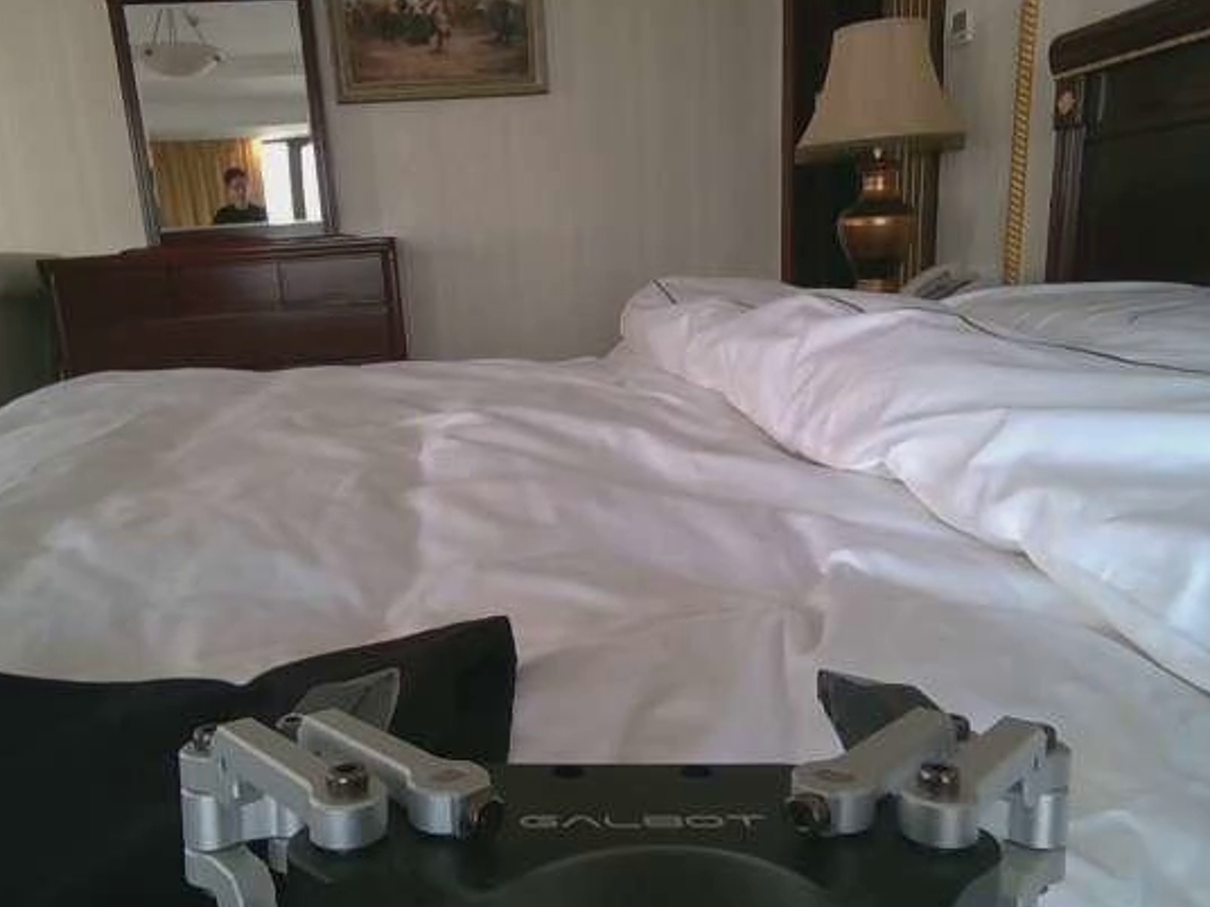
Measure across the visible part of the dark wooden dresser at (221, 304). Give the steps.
True size ≈ 113.5 cm
Opposite edges: (56, 310), (399, 299)
Size in the image = √((399 - 56)² + (310 - 299)²) = 343 px
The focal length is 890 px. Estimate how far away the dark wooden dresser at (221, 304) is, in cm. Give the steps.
Distance from the camera = focal length × true size / size in the image = 890 × 113.5 / 343 = 294.5 cm
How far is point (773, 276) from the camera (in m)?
3.70
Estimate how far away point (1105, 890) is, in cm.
26.7
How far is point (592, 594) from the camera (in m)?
0.53
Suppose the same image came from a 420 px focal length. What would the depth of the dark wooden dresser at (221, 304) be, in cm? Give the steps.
Distance from the camera = focal length × true size / size in the image = 420 × 113.5 / 343 = 139.0 cm
